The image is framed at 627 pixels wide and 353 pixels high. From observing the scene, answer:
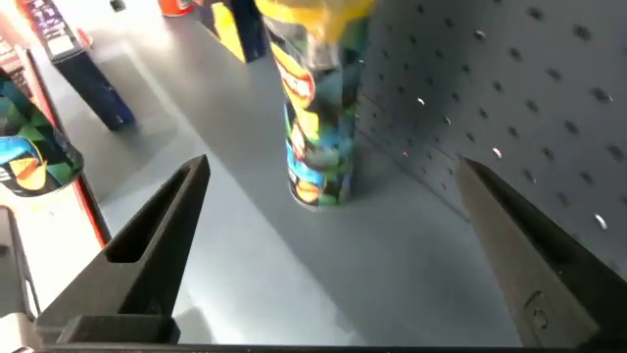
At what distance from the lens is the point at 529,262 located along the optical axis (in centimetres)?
8.1

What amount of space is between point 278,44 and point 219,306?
9.29 inches

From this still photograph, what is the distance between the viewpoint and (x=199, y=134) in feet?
1.38

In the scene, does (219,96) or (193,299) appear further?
(219,96)

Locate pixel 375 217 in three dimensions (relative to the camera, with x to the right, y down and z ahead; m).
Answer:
(0.067, 0.044, 0.338)

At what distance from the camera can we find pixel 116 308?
0.211ft

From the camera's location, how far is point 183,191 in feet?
0.32

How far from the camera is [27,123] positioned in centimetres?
27.8

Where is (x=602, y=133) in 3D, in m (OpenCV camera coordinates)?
(0.166, -0.024, 0.182)

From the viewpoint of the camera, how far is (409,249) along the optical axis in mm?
316

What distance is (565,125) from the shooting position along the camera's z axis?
0.638ft

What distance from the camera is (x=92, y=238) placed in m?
0.33

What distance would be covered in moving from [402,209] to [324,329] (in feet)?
0.47

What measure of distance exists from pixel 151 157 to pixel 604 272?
42.8 centimetres

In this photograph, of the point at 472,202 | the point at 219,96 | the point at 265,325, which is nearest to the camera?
the point at 472,202

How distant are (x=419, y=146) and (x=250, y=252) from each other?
0.20m

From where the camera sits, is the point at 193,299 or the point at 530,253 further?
the point at 193,299

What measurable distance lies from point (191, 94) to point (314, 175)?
28.5cm

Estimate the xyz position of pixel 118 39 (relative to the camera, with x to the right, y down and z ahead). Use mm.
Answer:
(-347, -243, 568)

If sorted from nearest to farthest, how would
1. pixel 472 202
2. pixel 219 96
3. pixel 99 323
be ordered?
pixel 99 323 → pixel 472 202 → pixel 219 96

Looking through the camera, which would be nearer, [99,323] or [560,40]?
[99,323]

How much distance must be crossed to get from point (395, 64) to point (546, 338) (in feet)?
0.81

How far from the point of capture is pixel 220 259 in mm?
321
